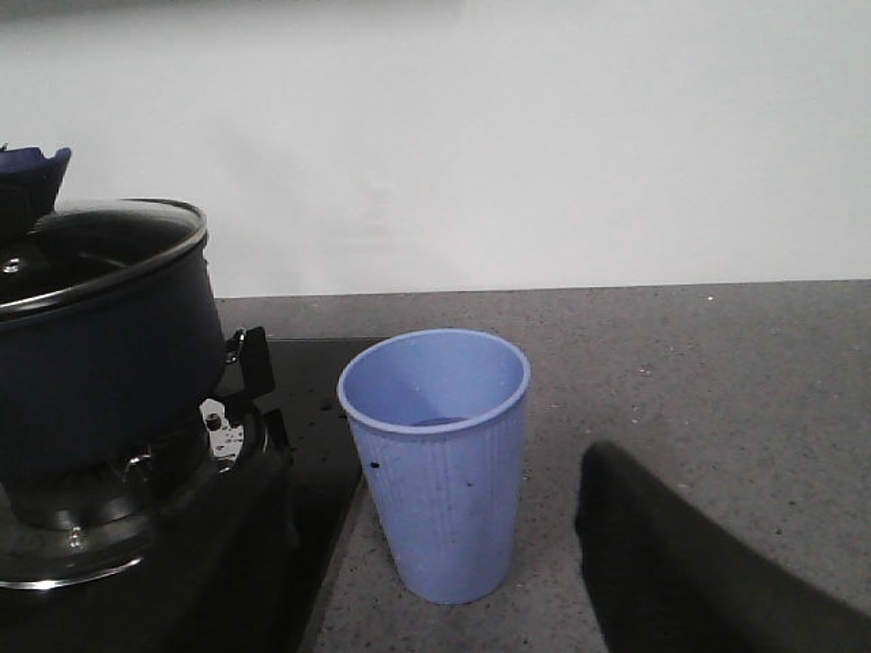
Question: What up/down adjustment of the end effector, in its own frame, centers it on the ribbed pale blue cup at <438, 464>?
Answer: down: 7 centimetres

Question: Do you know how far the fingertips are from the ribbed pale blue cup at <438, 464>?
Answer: 14 centimetres

